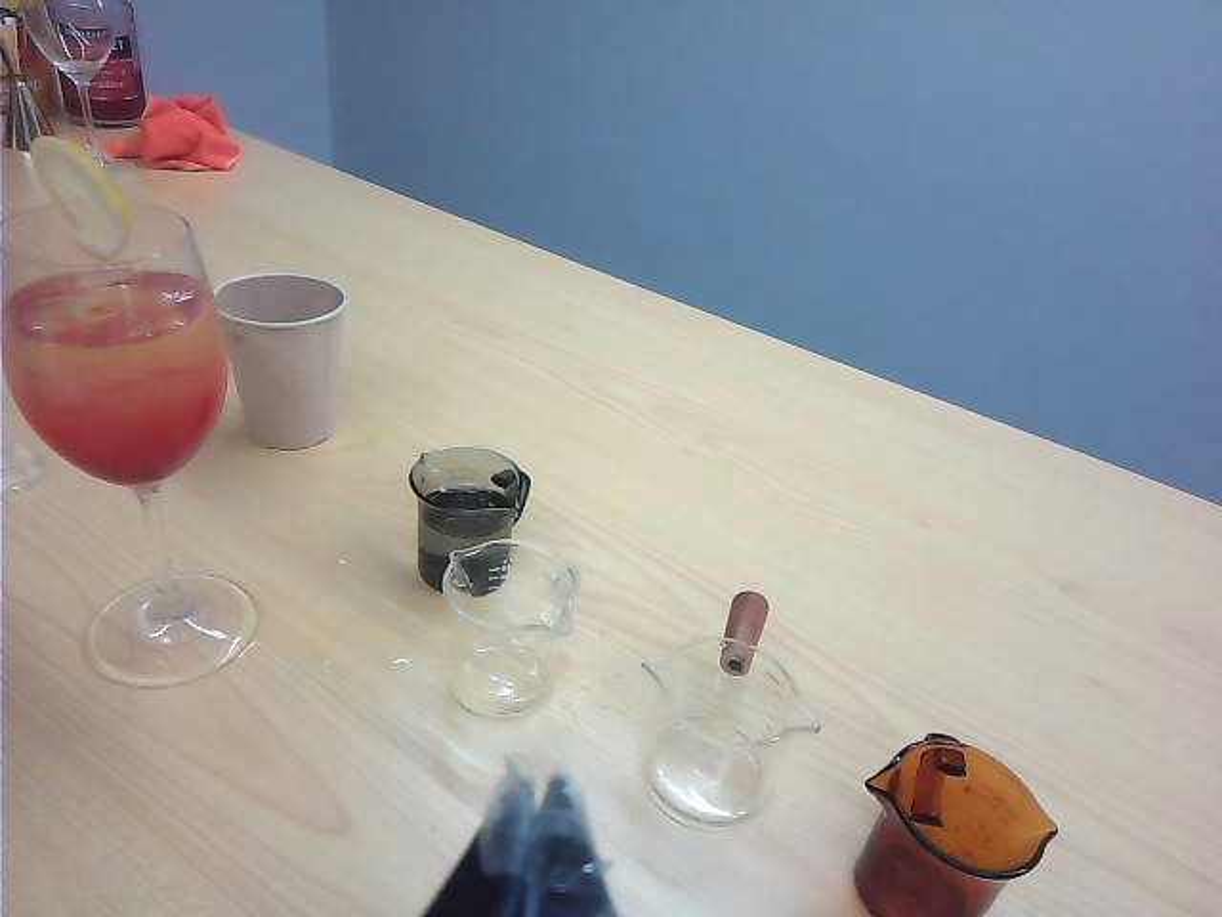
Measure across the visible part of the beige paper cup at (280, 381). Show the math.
True size ~ 11.1 cm
Edges: (280, 274), (280, 447)
Size in the image = 447 - 274 = 173 px
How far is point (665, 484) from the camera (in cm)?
58.6
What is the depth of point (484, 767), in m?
0.386
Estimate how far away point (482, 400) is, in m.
0.644
